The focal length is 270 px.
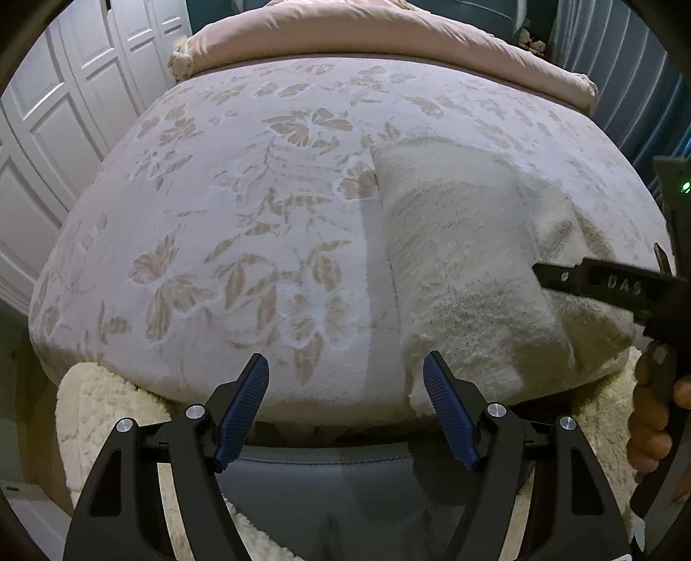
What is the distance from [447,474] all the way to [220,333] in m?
0.239

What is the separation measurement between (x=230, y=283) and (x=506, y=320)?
22.2 centimetres

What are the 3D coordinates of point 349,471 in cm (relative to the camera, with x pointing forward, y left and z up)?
(18.9, -0.1, -15.8)

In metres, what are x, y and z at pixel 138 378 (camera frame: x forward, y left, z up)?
(0.183, 0.200, -0.086)

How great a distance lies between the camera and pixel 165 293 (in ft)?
0.701

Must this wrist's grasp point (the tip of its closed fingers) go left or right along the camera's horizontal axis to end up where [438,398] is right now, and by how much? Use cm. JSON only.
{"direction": "right", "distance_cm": 3.6}

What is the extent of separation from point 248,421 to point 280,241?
0.189 meters

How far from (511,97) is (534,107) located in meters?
0.097

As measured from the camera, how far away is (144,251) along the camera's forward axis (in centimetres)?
23.2

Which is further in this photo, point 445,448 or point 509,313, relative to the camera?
point 445,448

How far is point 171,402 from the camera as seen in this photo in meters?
0.202

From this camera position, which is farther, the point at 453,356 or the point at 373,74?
the point at 373,74

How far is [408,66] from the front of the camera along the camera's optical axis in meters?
0.521

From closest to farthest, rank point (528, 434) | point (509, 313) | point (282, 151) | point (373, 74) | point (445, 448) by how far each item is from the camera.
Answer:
1. point (528, 434)
2. point (509, 313)
3. point (445, 448)
4. point (282, 151)
5. point (373, 74)

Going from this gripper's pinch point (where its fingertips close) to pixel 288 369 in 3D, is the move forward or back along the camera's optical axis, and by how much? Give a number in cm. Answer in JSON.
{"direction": "forward", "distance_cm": 6.9}

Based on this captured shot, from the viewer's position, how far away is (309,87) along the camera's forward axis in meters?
0.427

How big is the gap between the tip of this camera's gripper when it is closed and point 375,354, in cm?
8.1

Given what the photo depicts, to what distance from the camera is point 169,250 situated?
234 mm

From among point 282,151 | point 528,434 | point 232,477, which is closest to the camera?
point 528,434

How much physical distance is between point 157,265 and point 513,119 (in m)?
0.704

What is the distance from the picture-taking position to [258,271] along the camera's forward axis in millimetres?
229

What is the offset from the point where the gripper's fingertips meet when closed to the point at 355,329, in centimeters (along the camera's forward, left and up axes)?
(8.2, -0.6, 0.1)

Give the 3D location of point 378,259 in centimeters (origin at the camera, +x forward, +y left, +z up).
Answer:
(24.0, -2.8, 2.7)

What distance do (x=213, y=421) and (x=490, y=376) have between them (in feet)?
0.497

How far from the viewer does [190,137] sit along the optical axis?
338 mm

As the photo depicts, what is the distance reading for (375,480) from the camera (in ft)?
0.605

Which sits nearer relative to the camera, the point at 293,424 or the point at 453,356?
the point at 453,356
